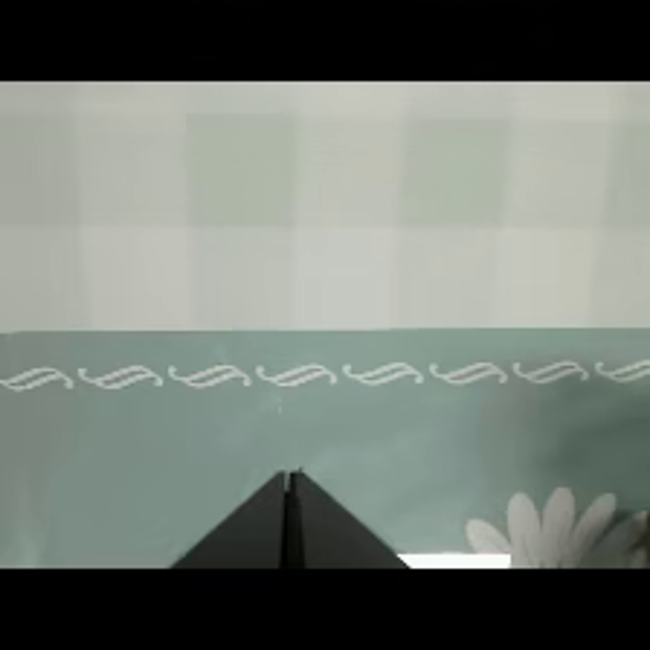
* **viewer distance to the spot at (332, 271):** 0.250 m.
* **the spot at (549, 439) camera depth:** 0.281 m.
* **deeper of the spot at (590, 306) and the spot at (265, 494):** The spot at (590, 306).
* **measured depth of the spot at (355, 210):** 0.244 m.
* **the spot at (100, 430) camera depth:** 0.263 m.
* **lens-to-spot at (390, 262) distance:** 0.251 m.
